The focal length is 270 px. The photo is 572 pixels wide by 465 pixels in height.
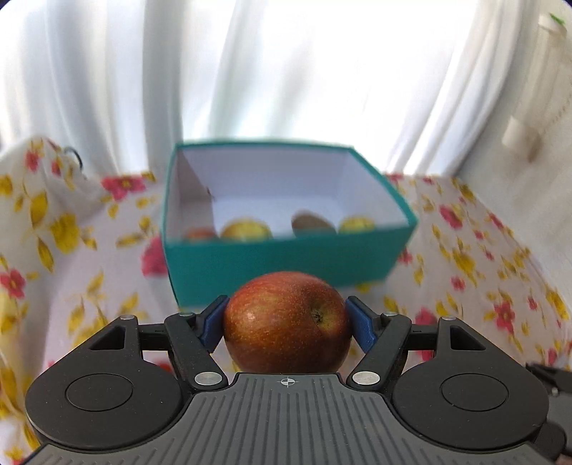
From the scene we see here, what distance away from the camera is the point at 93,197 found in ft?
1.173

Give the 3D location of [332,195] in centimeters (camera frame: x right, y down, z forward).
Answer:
(8.6, -7.5, 49.4)

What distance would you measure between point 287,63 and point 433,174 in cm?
53.2

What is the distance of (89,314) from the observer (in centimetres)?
24.5

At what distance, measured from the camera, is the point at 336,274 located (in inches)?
12.26

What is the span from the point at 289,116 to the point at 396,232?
31.0 centimetres

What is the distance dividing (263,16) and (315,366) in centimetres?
44.7

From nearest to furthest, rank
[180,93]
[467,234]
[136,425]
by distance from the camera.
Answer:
[136,425] → [180,93] → [467,234]

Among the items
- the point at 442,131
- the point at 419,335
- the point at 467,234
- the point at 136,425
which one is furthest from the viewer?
the point at 442,131

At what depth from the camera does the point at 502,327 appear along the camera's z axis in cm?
32.2

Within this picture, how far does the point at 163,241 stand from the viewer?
0.212 meters

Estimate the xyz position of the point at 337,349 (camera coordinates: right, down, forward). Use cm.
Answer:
(2.2, 5.0, 10.8)

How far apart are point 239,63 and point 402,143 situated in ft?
1.354

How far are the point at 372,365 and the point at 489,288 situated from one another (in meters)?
0.481

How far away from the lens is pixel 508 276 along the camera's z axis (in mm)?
419

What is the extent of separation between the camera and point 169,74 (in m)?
0.332

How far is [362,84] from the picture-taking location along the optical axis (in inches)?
17.59

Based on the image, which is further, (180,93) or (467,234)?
(467,234)

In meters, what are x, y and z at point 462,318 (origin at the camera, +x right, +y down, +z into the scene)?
(0.268, 0.126, 0.330)

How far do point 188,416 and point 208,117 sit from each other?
45.9 cm

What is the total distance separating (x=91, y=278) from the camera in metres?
0.280

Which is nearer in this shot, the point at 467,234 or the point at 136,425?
the point at 136,425

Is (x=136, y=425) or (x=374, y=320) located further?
(x=374, y=320)
